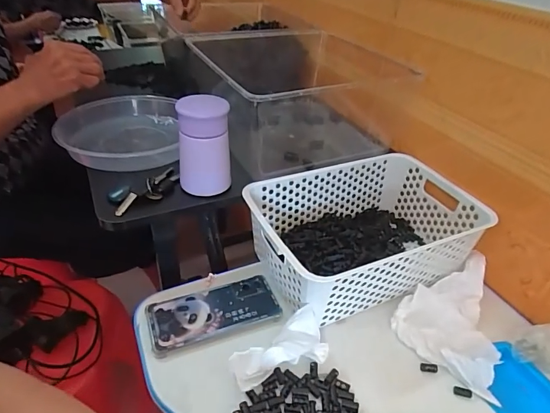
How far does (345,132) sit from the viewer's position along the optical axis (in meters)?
0.796

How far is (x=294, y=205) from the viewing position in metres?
0.621

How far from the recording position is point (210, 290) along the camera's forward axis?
21.12 inches

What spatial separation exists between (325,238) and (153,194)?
0.261m

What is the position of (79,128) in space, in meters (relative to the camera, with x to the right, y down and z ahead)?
(-0.368, -0.147, 0.727)

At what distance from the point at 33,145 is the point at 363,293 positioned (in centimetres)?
77.3

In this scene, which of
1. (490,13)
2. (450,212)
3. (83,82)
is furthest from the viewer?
(83,82)

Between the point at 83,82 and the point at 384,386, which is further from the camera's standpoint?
the point at 83,82

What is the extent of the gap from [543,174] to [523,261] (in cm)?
12.6

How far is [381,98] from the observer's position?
0.731m

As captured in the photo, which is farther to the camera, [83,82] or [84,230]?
[84,230]

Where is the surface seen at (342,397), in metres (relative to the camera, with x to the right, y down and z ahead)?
(0.074, 0.210, 0.427)

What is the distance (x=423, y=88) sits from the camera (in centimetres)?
62.4

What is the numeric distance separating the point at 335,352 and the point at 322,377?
43mm

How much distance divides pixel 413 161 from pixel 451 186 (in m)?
0.080

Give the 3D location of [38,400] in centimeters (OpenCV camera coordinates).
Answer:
(-20.1, 16.4, 32.7)

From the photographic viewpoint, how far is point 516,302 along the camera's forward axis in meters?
0.560

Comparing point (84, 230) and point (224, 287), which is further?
point (84, 230)

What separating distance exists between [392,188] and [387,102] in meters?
0.163

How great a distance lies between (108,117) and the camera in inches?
29.86

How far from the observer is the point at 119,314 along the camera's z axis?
2.527ft

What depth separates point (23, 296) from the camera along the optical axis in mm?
713

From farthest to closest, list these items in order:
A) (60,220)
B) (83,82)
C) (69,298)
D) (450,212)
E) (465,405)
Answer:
(60,220)
(69,298)
(83,82)
(450,212)
(465,405)
